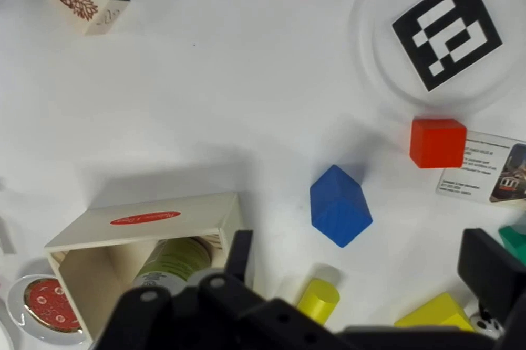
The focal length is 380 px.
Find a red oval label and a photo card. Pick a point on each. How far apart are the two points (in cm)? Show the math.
Red oval label: pixel (145, 218), depth ~ 29.7 cm
Photo card: pixel (504, 170), depth ~ 29.9 cm
Gap in the image plane ~ 28.1 cm
Depth gap = 29.9 - 29.7 = 0.2 cm
Total distance = sqrt(gap in the image plane**2 + depth gap**2) = sqrt(28.1**2 + 0.2**2) = 28.1 cm
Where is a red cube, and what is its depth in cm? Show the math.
Location: (437, 142)
Edges: (437, 168), (438, 118)
Span in the image = sqrt((438 - 437)**2 + (168 - 118)**2) = 50 px
Physical span ~ 3.6 cm
Distance from the camera = focal length * physical span / span in the image = 380 * 3.6 / 50 = 27.4 cm
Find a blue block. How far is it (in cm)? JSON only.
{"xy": [341, 207], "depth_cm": 25.6}
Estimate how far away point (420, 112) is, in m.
0.284
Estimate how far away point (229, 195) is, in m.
0.319
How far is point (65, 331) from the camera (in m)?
0.387
